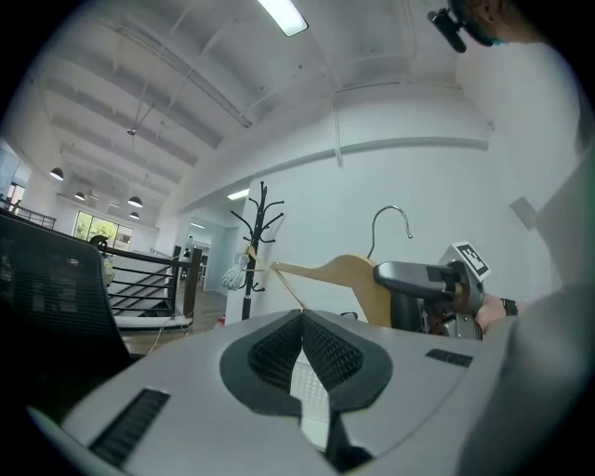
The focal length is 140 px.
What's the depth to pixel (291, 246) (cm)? 106.9 centimetres.
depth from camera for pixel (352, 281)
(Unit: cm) 18.7 centimetres.
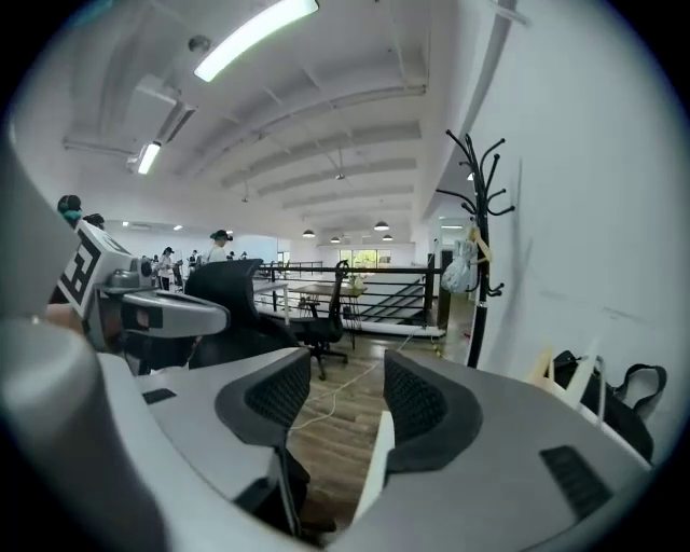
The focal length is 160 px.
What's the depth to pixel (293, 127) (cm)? 244.5 centimetres.
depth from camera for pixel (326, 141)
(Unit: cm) 295.8 centimetres.
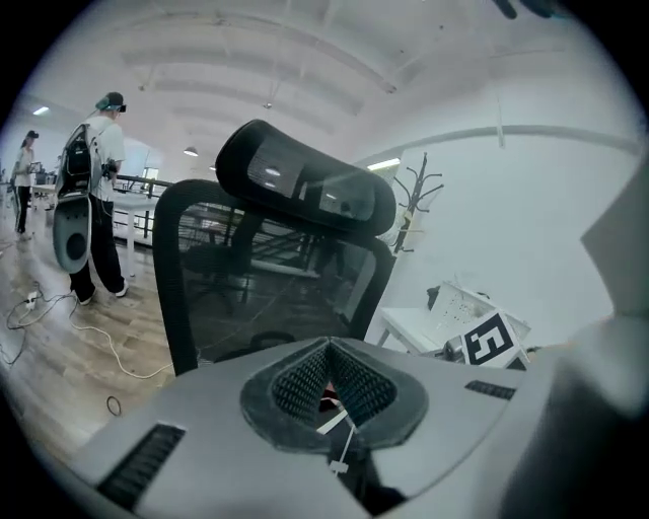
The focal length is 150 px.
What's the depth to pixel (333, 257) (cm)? 33.3 centimetres.
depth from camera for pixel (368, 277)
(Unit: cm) 38.5 centimetres.
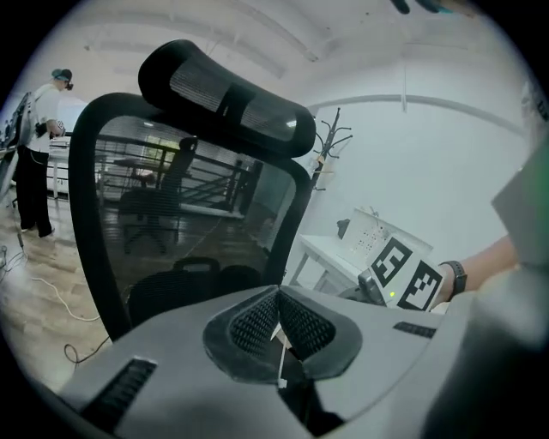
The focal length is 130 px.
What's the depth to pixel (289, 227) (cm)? 33.5 centimetres.
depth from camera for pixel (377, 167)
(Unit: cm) 81.0 centimetres.
